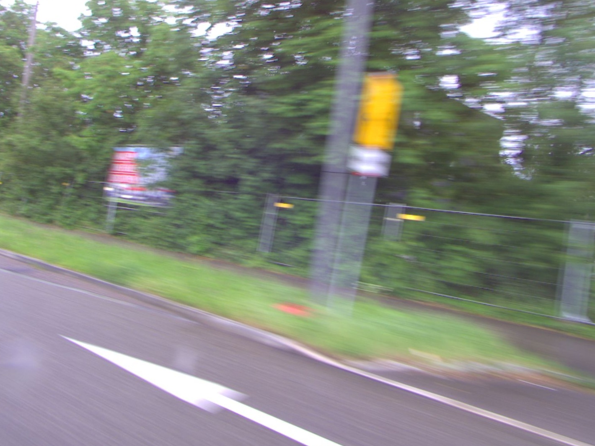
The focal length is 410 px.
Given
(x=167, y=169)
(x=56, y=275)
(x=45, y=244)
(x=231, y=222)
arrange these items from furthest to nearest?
(x=167, y=169) → (x=231, y=222) → (x=45, y=244) → (x=56, y=275)

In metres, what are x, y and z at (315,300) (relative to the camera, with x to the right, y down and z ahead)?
(0.25, 1.10, 6.18)

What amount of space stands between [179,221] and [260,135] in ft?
12.5

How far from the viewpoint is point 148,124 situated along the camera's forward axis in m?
15.8

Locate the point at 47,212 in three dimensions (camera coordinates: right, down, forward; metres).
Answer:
(-10.64, -0.44, 16.80)

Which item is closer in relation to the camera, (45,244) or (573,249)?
(573,249)

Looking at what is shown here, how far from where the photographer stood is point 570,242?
8244 millimetres

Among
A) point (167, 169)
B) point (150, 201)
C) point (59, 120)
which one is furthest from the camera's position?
point (59, 120)

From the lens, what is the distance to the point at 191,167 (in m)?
13.0

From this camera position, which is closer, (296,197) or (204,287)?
(204,287)

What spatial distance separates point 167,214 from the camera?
13.1m

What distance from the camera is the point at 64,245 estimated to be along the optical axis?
975 centimetres

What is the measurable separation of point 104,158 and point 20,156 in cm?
513

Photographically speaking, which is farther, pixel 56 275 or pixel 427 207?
pixel 427 207

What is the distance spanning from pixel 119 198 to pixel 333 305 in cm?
1247

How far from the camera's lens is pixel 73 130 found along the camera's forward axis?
56.2ft

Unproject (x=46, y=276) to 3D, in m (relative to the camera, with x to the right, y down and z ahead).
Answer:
(-4.70, 0.96, 7.38)

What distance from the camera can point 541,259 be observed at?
28.7 feet

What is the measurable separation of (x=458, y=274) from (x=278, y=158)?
6.28m

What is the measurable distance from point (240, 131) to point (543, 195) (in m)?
8.03

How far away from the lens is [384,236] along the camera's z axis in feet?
36.5

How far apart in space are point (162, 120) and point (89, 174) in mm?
4281

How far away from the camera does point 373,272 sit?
10454mm
